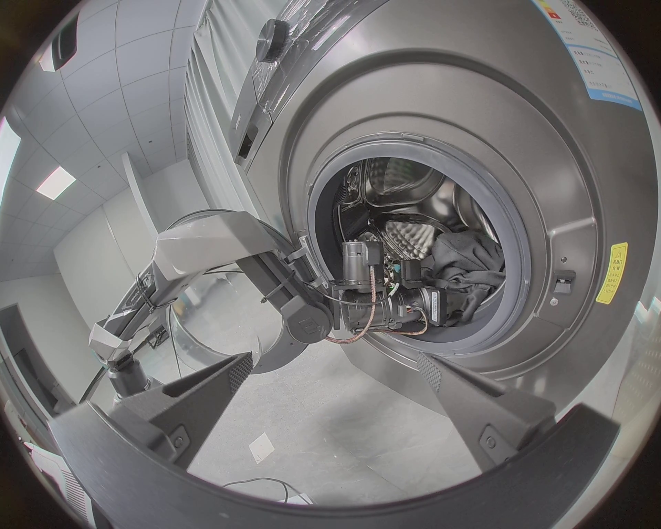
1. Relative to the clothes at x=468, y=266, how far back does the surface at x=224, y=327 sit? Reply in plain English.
Approximately 145 mm.
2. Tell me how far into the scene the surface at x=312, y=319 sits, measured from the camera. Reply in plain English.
I'd estimate 228 mm.
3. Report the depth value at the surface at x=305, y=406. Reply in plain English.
Around 545 mm.
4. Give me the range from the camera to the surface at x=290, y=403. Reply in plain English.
It's about 573 mm away.
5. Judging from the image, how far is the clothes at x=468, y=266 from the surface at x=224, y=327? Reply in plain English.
Straight line: 537 mm.
